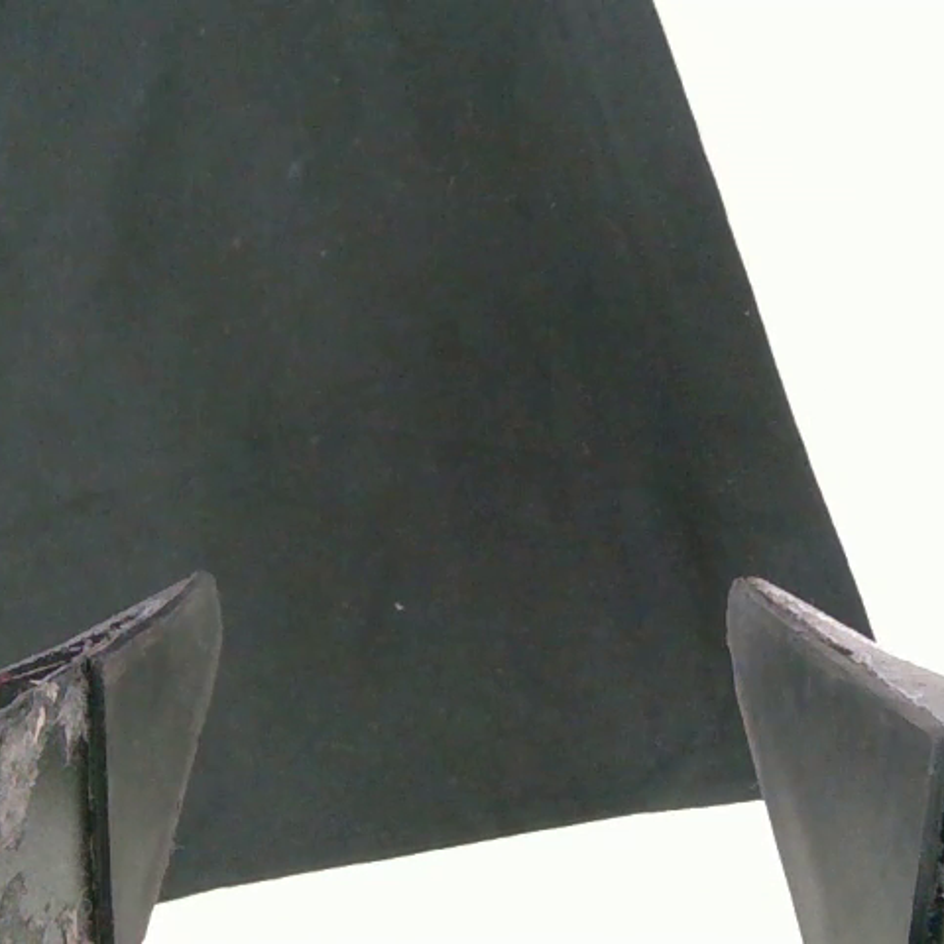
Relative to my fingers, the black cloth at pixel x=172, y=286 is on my left.
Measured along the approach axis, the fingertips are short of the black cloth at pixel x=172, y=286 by 0.124 m.
